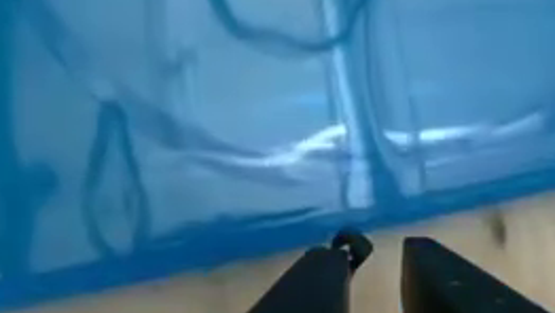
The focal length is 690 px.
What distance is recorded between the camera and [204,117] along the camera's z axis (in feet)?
0.43

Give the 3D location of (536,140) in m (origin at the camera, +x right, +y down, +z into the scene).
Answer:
(0.051, -0.003, 0.133)

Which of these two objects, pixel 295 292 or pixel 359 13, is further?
pixel 359 13

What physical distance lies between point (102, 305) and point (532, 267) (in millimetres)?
78

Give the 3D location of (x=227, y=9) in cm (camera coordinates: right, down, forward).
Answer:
(-1.0, -2.9, 13.5)

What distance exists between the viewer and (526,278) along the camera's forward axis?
0.12m

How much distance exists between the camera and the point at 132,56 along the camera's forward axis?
0.13 meters

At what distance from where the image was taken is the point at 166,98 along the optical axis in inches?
5.16

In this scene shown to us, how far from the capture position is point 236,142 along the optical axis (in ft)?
0.43

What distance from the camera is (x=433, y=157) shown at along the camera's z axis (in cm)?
13.2

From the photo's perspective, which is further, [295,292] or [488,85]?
[488,85]

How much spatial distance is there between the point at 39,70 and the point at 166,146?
0.092 feet

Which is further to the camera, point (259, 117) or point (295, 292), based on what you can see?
point (259, 117)

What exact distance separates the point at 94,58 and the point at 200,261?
1.72 inches

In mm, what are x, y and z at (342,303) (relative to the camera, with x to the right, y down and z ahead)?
(8, 18, 82)

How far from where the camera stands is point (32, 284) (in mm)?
122

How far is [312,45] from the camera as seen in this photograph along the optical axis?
13.5cm

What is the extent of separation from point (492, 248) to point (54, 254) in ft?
0.26

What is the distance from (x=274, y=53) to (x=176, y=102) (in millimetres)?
21

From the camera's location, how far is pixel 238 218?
0.13m
